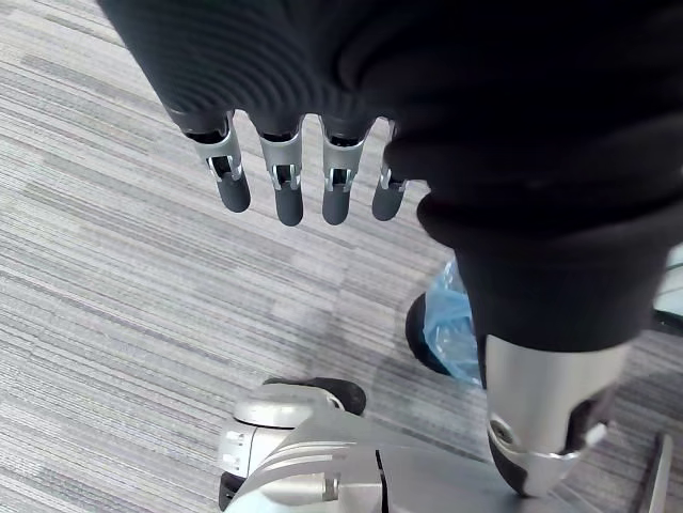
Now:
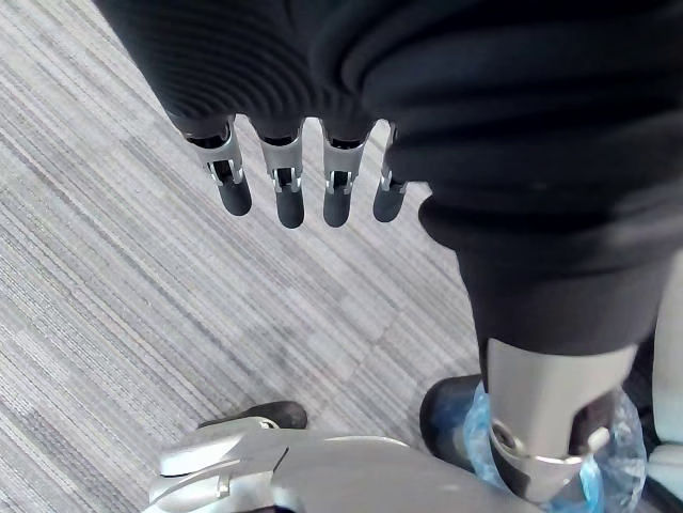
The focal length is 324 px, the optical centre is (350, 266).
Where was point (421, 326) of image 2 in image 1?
[380, 254]
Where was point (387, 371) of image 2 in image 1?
[360, 310]
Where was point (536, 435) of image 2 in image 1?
on the gripper
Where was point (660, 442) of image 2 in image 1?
hidden
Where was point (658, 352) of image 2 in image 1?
hidden
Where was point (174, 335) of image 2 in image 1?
[137, 356]
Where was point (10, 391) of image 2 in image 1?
[14, 459]
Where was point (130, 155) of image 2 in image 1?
[27, 207]
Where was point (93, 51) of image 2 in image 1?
out of view
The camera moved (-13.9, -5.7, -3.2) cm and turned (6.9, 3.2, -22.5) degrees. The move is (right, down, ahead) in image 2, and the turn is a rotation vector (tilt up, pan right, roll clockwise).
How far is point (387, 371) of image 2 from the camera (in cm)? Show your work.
Same point in image 1: (360, 310)
Lens distortion: small
Corrected for the turn = (360, 310) rotated by (-6.9, -3.2, 22.5) degrees = (317, 347)
Shift in x = 317 - 387 = -70 px
Pixels from centre = 317 - 350 = -33 px
Depth = (focal length * move right - pixels from centre * move ahead) / shift = (324 * (-13.9) - (-33) * (-3.2)) / (-70) = (-4503.6 - 105.6) / (-70) = -4609.2 / (-70) = 65.8 cm
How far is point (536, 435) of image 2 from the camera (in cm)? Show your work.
Same point in image 1: it moves with the camera, so can't triangulate
Estimated depth ~ 8.5 cm
